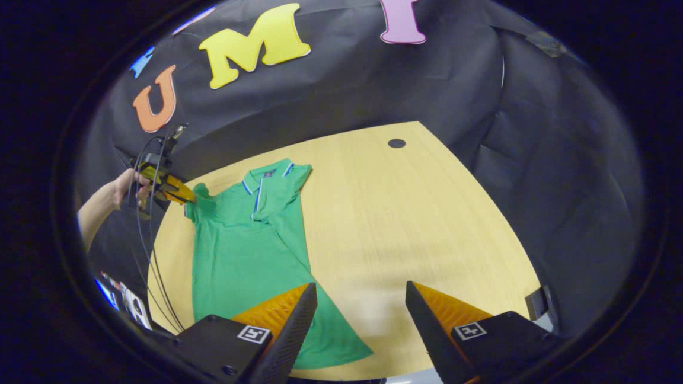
Any idea how far pixel <316, 107> is from pixel <243, 278>, in inches?

22.5 inches.

What distance is there between pixel <357, 120> and pixel <215, 249>, in inches?

24.3 inches.

Which is nearest the camera out of pixel <456, 140> and pixel <271, 220>?

Pixel <271, 220>.

